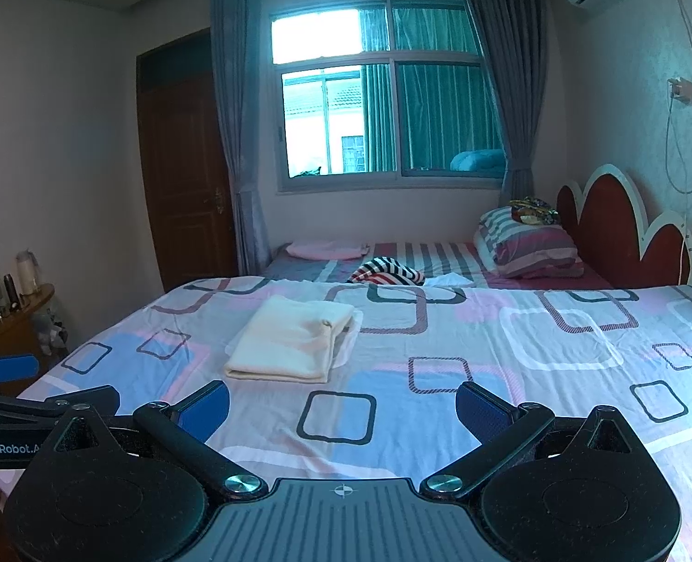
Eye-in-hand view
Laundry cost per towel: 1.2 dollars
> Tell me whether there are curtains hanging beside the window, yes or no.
Yes, there are
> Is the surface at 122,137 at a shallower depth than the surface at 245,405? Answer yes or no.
No.
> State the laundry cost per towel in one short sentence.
The laundry cost per towel is 1.2 dollars.
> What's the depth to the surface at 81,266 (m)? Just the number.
2.01
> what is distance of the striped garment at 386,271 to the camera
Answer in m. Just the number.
1.39
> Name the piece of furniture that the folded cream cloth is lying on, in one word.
Bed
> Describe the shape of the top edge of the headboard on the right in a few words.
Scalloped, with rounded arches
